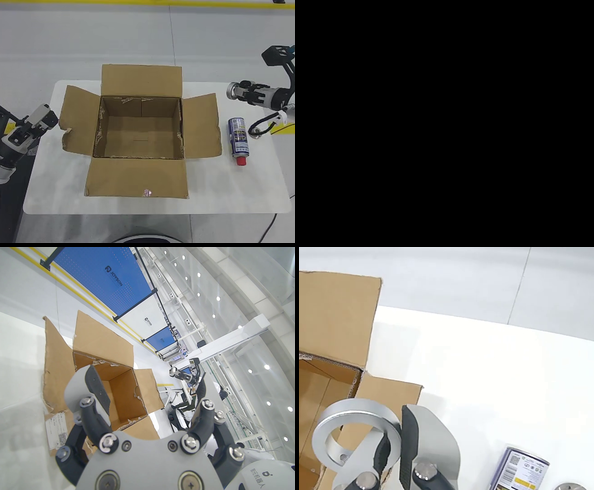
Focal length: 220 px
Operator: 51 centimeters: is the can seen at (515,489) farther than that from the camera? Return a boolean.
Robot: false
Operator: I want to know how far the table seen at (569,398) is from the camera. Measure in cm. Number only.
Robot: 41.3
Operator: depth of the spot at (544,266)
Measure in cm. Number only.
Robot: 123.2
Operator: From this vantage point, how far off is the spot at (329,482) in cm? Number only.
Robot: 25.9
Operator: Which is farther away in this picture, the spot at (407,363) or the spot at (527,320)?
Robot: spot at (527,320)
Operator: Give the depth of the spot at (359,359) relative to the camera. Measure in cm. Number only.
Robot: 30.4
